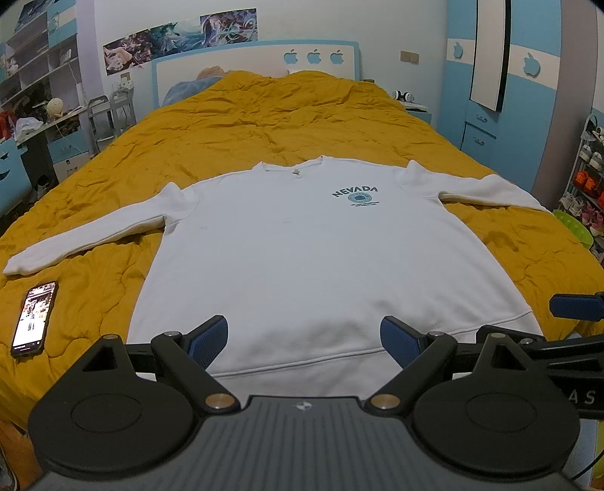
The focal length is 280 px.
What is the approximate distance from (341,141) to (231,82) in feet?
3.461

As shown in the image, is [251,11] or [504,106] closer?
[504,106]

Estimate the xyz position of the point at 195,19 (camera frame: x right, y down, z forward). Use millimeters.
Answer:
(-796, -1736, 1462)

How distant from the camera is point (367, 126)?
3.453ft

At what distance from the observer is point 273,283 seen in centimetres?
33.4

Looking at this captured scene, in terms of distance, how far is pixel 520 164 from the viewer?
1288 millimetres

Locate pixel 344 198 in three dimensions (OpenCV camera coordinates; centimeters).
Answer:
(8.6, -11.0, 56.6)

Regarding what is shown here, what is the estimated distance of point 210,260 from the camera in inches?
15.11

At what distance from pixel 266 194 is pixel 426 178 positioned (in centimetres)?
38.4

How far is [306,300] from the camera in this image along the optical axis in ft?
1.004

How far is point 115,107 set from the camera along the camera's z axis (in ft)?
4.880

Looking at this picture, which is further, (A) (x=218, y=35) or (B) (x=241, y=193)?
(A) (x=218, y=35)

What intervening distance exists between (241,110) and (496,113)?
5.359 ft

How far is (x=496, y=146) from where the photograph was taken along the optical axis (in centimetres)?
148.2

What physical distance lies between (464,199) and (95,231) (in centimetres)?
77.7

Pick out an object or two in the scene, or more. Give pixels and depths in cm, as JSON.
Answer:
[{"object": "sweatshirt", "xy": [302, 246], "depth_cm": 40.3}]

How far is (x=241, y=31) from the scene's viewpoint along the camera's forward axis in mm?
1586

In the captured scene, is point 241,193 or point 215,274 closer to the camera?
point 215,274
